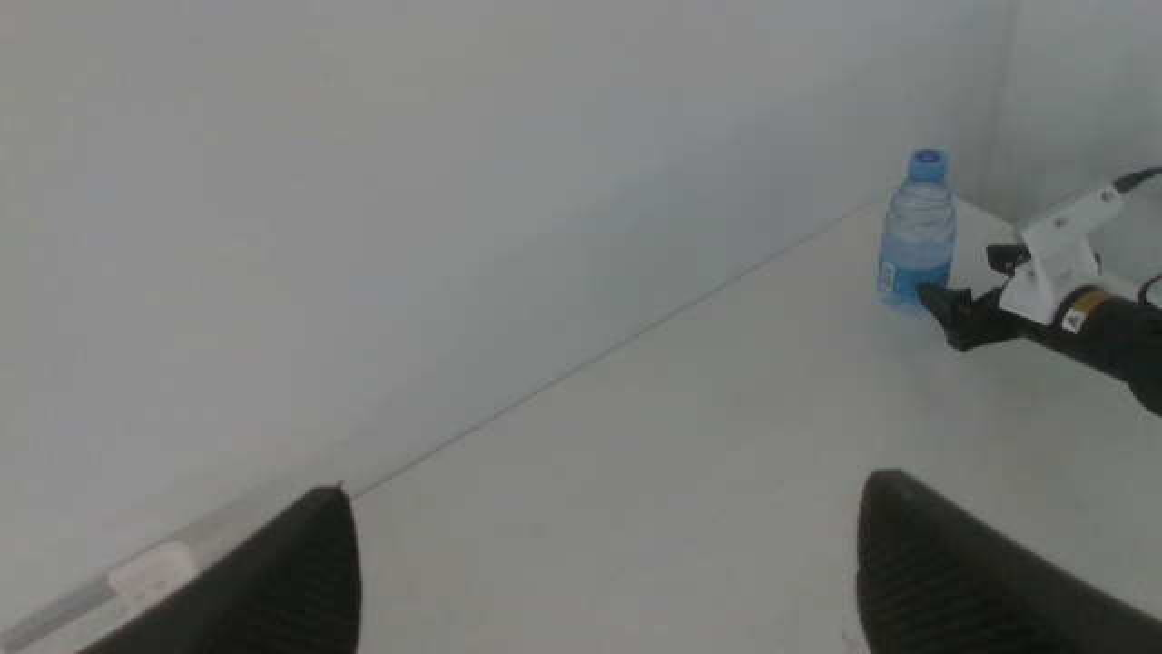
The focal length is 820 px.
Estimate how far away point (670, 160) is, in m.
0.745
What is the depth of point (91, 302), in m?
0.531
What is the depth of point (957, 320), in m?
0.715
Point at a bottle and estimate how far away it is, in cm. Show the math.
Location: (917, 226)
Edge pixels: (884, 223), (956, 233)
Apparent span = sqrt((956 - 884)^2 + (233 - 223)^2) = 73 px
Physical span ≈ 6.3 cm
Depth = focal length * physical span / apparent span = 820 * 6.3 / 73 = 70.8 cm
